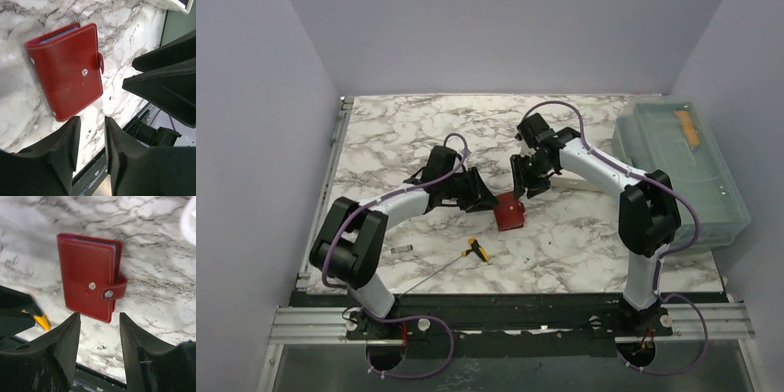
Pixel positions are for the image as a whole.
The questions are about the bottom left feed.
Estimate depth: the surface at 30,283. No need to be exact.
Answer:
Approx. 0.26 metres.
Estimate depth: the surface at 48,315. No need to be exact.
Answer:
Approx. 0.30 metres.
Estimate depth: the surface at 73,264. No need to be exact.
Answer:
Approx. 0.18 metres.
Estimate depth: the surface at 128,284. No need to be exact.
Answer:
Approx. 0.20 metres.
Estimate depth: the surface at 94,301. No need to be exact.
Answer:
Approx. 0.20 metres.
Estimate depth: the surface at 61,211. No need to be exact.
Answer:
Approx. 0.18 metres.
